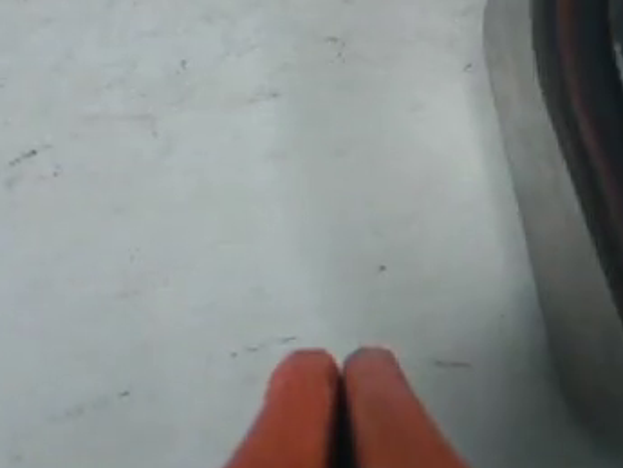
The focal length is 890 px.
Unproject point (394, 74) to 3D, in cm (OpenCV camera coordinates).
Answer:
(1.9, -3.7, 20.4)

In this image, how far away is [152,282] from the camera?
0.190m

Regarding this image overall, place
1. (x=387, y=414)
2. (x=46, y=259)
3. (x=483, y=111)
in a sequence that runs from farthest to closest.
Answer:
(x=483, y=111)
(x=46, y=259)
(x=387, y=414)

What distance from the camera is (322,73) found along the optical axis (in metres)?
0.201

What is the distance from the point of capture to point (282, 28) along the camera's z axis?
0.199 m

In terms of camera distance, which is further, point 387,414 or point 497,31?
point 497,31

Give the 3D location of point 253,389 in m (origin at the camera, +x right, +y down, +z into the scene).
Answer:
(-0.012, 0.033, 0.194)

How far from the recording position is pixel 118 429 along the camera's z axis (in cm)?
18.8

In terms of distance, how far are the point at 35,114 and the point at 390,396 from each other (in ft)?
0.386

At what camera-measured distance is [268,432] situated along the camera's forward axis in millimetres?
94

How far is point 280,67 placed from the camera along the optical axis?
0.199 meters

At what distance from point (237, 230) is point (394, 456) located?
0.362 feet

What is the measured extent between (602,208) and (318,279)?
2.75 inches

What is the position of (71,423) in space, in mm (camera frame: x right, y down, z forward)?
(-49, 38, 186)

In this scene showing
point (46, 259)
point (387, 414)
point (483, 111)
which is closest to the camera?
point (387, 414)

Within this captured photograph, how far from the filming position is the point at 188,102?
0.194 m

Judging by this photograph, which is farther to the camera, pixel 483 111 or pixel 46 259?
pixel 483 111

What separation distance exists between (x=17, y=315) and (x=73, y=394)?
0.78 inches

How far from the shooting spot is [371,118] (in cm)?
20.2

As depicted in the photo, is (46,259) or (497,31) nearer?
(46,259)

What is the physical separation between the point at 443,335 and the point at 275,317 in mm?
39

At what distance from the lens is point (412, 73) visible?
0.205 metres

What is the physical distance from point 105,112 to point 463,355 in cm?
9.6
